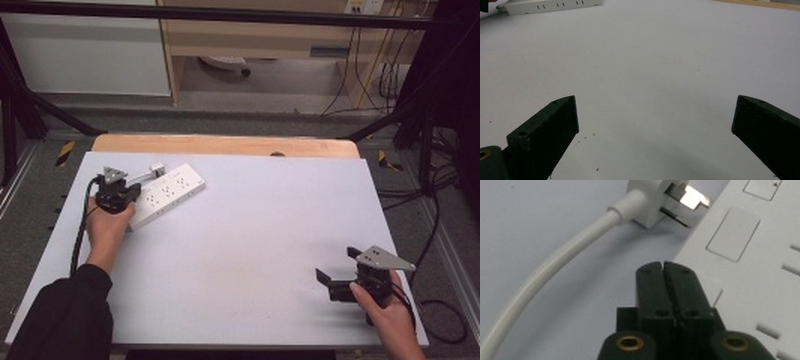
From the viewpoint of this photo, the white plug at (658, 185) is 0.151 metres away.
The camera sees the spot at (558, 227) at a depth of 0.174 metres.
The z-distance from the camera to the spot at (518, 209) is 0.181 metres.
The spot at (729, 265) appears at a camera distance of 0.130 metres.
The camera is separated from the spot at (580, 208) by 0.184 metres.
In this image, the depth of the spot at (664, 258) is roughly 0.164 metres.
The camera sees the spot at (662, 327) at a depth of 0.078 metres.
